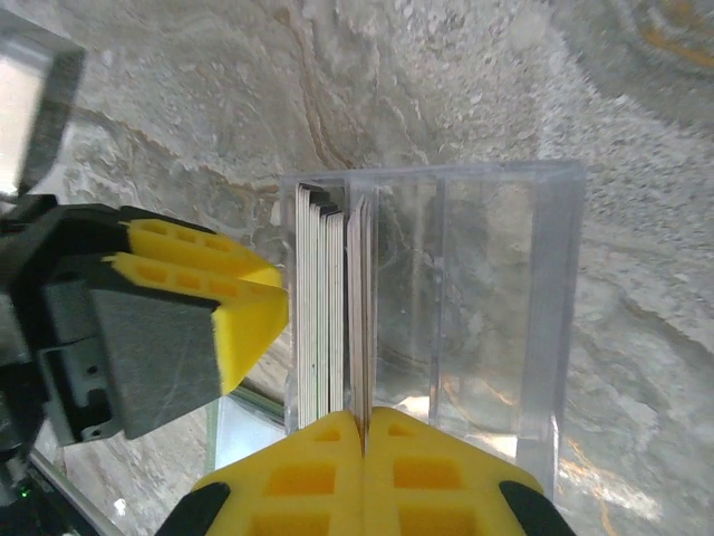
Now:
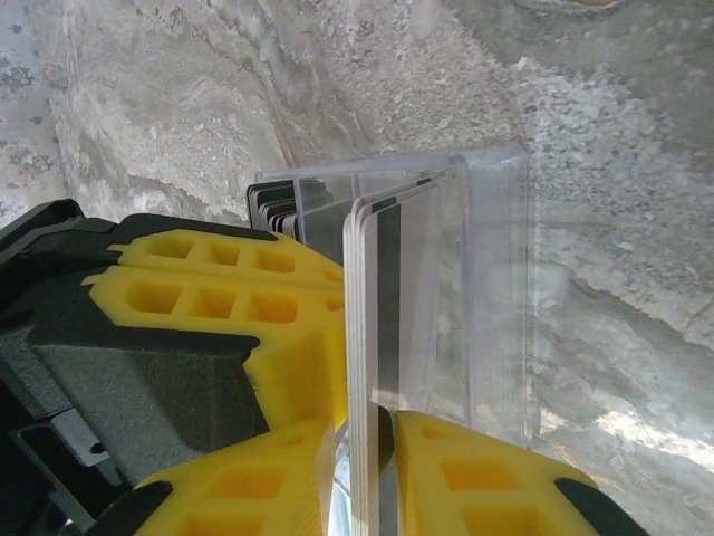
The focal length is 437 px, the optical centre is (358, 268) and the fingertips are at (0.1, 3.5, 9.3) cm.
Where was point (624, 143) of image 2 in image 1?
[702, 191]
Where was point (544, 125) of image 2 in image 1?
[630, 160]
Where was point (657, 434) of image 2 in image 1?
[672, 437]
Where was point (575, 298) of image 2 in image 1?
[621, 315]
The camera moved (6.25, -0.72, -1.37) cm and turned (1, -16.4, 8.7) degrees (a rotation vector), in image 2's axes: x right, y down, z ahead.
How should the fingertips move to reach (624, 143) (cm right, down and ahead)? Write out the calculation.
In image 1: (702, 191)
Lens distortion: small
With the camera's turn undone = (702, 191) rotated by (-1, 16.4, -8.7) degrees = (946, 93)
Disparity in x = 946 − 624 = 322 px
Pixels from centre = 946 − 358 = 588 px
Depth = (focal length × move right − pixels from centre × move ahead) ÷ disparity = (437 × 6.25 − 588 × (-1.37)) ÷ 322 = (2731.25 − (-805.56)) ÷ 322 = 3536.81 ÷ 322 = 11.0 cm
Right of the camera = (x − centre x) × depth ÷ focal length = (624 − 358) × 11.0 ÷ 437 = 6.7 cm
Down from the camera = (y − centre y) × depth ÷ focal length = (143 − 268) × 11.0 ÷ 437 = -3.1 cm
Offset = (right, down, depth) − fingertips = (6.7, -3.1, 11.0) − (0.1, 3.5, 9.3) = (6.6, -6.6, 1.7) cm
Between the fingers? no
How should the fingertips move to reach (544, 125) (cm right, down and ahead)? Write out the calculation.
In image 1: (630, 160)
Lens distortion: small
With the camera's turn undone = (630, 160) rotated by (-1, 16.4, -8.7) degrees = (818, 79)
Disparity in x = 818 − 544 = 274 px
Pixels from centre = 818 − 358 = 460 px
Depth = (focal length × move right − pixels from centre × move ahead) ÷ disparity = (437 × 6.25 − 460 × (-1.37)) ÷ 274 = (2731.25 − (-630.2)) ÷ 274 = 3361.45 ÷ 274 = 12.3 cm
Right of the camera = (x − centre x) × depth ÷ focal length = (544 − 358) × 12.3 ÷ 437 = 5.2 cm
Down from the camera = (y − centre y) × depth ÷ focal length = (125 − 268) × 12.3 ÷ 437 = -4.0 cm
Offset = (right, down, depth) − fingertips = (5.2, -4.0, 12.3) − (0.1, 3.5, 9.3) = (5.1, -7.5, 3.0) cm
Between the fingers? no
